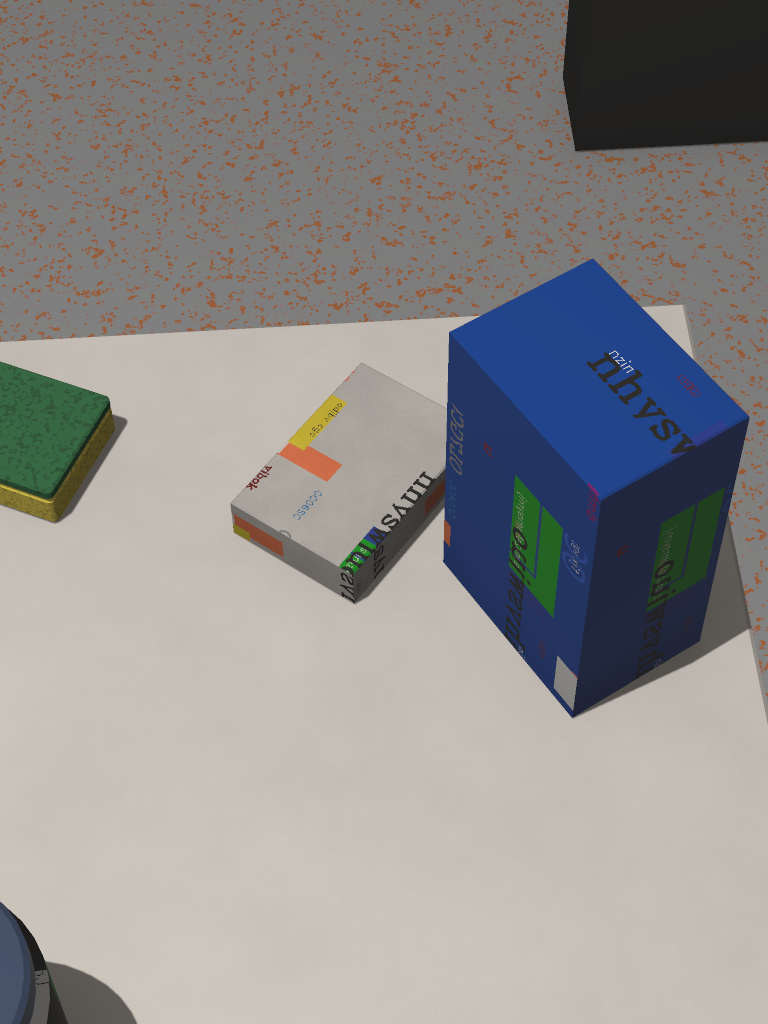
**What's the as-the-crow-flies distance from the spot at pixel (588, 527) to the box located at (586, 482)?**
around 2.3 centimetres

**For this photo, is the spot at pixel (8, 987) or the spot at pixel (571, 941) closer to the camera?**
the spot at pixel (8, 987)

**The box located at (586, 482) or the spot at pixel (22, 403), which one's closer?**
the box located at (586, 482)

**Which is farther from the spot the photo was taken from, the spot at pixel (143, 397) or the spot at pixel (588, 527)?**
the spot at pixel (143, 397)

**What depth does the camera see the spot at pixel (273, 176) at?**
around 209.9 centimetres

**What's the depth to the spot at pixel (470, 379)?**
around 75.7 centimetres

